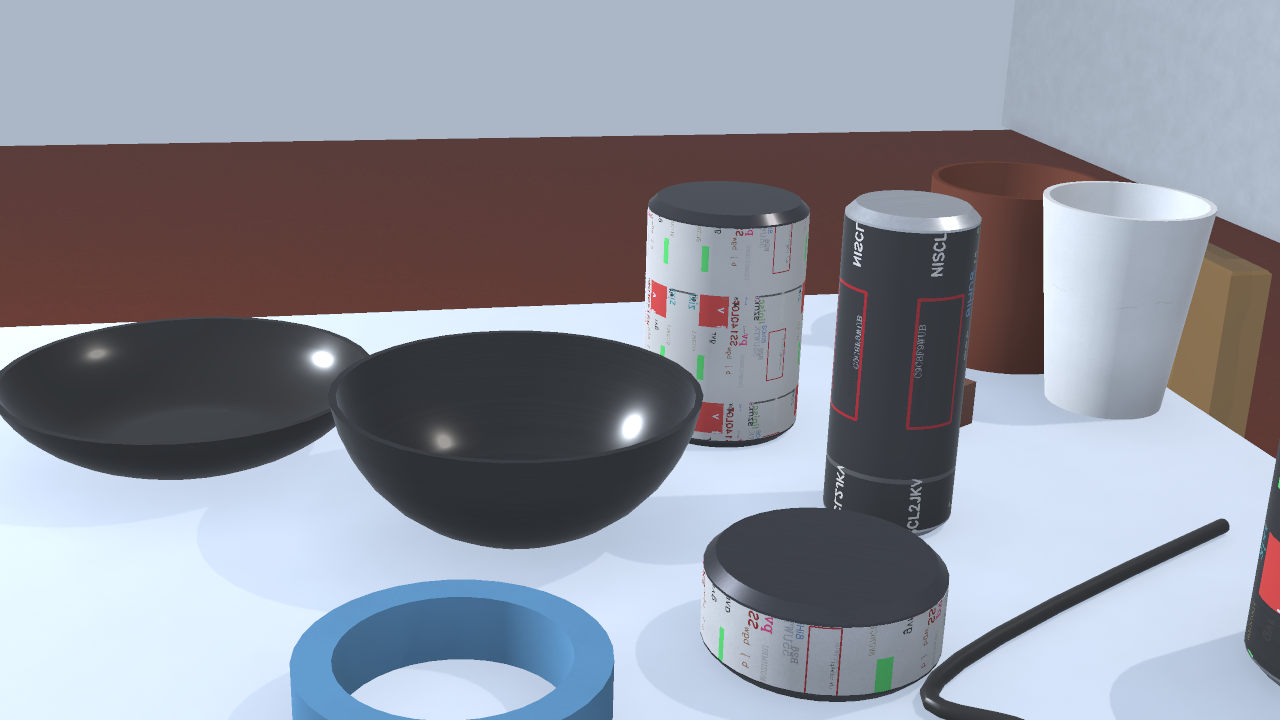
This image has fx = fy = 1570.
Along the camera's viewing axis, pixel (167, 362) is 75.8 cm out.
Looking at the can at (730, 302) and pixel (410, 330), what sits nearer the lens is the can at (730, 302).
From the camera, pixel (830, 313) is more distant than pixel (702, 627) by 37.3 cm.
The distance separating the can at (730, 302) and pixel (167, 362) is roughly 27.7 cm.
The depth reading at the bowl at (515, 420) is 69.5 cm.
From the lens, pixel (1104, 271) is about 74.1 cm away.
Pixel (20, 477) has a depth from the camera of 66.9 cm.
